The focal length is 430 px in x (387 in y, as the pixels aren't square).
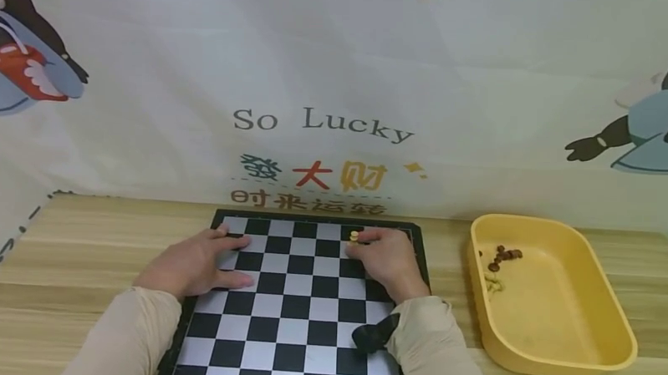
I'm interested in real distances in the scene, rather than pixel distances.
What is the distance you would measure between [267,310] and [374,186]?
0.781 ft

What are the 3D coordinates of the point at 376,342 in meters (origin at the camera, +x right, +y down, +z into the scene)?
(0.047, 0.190, 0.475)

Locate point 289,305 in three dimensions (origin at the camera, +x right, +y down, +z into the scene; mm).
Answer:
(-57, 167, 543)

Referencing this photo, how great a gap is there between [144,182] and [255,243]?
0.695 feet

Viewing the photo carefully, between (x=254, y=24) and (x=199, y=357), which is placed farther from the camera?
(x=199, y=357)

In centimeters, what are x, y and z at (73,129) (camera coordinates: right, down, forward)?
(-35.2, -8.7, 57.4)

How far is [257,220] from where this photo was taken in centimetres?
65.3

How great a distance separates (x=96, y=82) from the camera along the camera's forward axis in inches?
19.49

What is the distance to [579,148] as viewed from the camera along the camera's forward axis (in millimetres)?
520

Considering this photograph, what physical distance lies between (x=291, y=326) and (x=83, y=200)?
42.6 centimetres

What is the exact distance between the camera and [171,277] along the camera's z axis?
441mm

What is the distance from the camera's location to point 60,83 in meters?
0.512

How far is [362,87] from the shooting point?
46.5cm

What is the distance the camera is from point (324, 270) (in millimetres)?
590

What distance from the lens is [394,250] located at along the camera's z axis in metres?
0.527

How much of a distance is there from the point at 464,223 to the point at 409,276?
0.828 ft

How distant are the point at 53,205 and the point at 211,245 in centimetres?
32.5

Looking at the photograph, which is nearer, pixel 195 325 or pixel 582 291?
pixel 195 325

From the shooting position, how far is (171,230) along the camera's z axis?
2.142 ft

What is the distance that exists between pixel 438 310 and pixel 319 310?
15.7 cm

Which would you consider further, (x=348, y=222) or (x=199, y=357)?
(x=348, y=222)

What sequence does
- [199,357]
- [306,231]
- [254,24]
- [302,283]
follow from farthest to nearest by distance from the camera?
[306,231] > [302,283] > [199,357] > [254,24]

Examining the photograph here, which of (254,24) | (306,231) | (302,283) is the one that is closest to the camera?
(254,24)
